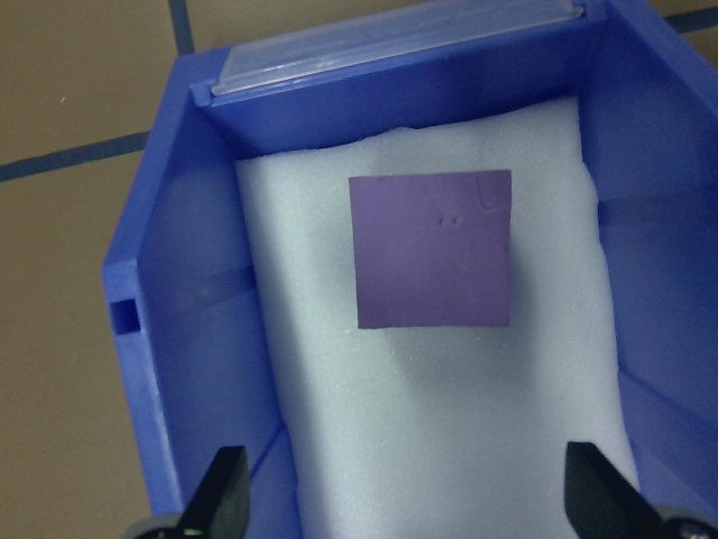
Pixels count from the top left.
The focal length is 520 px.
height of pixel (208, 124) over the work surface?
Its height is 5.8 centimeters.
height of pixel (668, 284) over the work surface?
Its height is 8.3 centimeters.
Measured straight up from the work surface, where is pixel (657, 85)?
It's 9.3 centimeters up.
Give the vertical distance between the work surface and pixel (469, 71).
It's 5.5 centimeters up.
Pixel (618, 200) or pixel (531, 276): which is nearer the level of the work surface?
It's pixel (531, 276).
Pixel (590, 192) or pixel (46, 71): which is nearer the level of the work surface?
Pixel (46, 71) is lower.
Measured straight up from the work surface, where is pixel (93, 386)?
Its height is 0.0 centimeters.
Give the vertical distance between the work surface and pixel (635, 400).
Its height is 4.7 centimeters.
